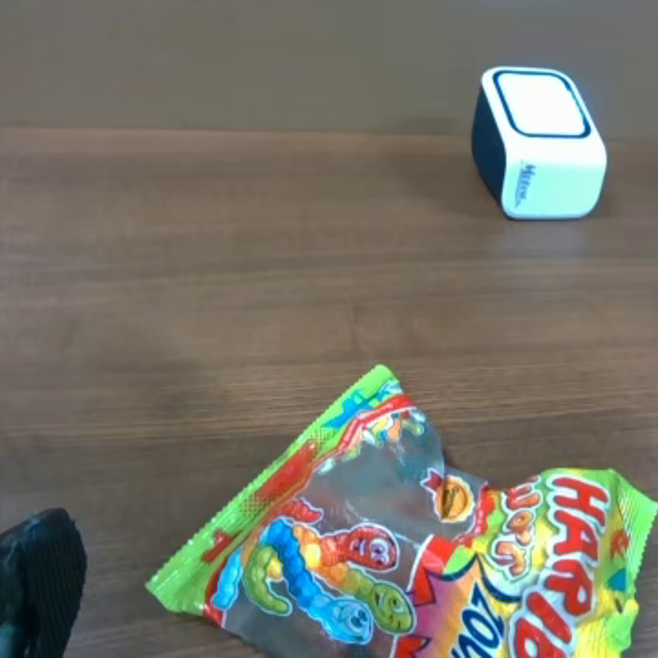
Estimate the white barcode scanner's real width, not how big it looks in the image.
Answer:
11.1 centimeters
For this image, determine the depth of the white barcode scanner.
Answer:
46.6 centimeters
